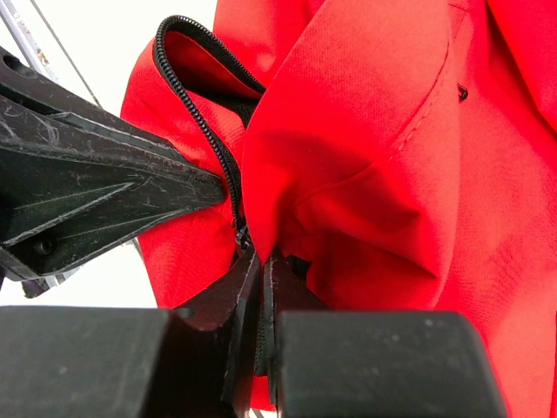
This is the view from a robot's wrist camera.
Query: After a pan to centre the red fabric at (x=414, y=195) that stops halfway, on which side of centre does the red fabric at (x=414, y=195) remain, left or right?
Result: right
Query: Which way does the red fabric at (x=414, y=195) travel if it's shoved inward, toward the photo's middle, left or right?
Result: left
